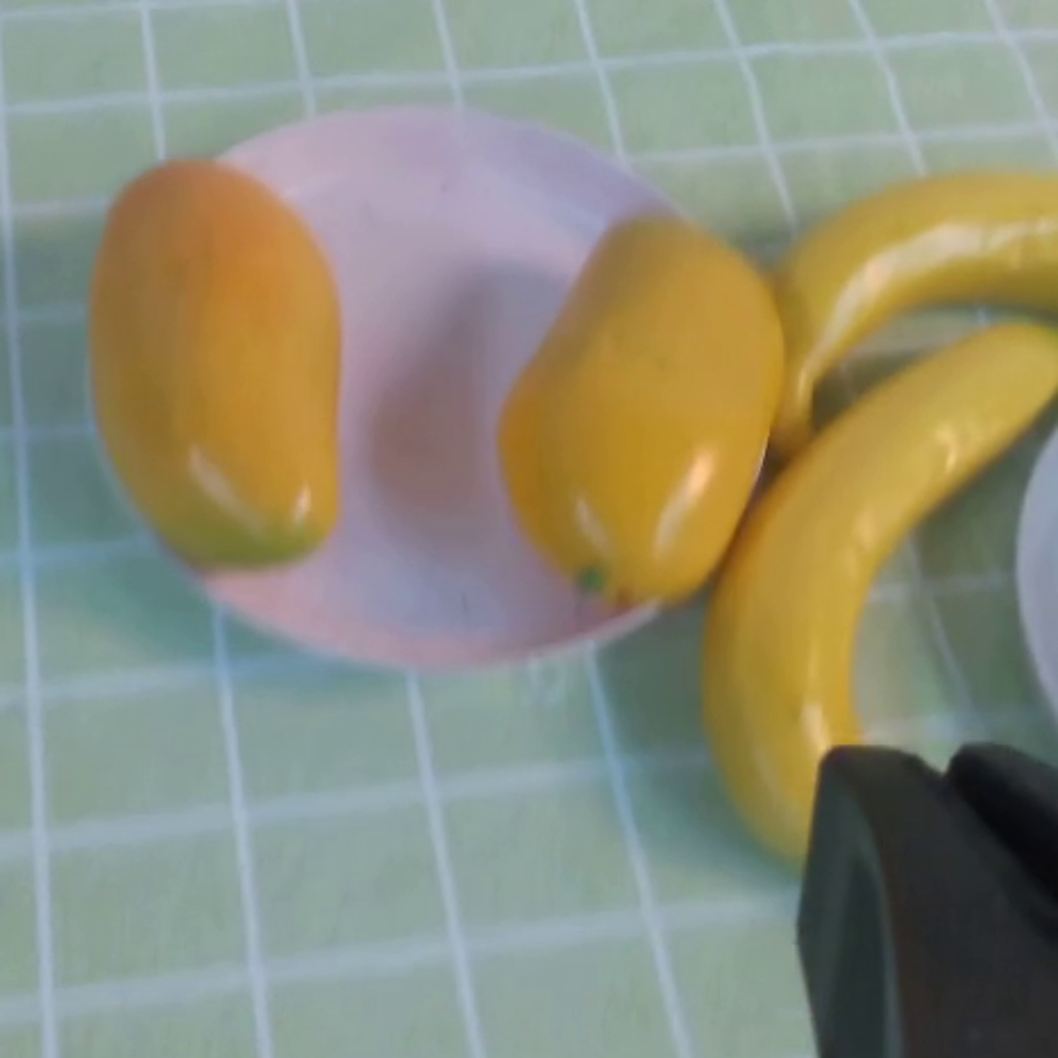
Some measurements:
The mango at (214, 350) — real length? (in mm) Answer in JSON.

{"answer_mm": 105}

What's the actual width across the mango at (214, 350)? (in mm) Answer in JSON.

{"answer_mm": 61}

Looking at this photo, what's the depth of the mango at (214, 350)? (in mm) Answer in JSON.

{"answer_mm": 328}

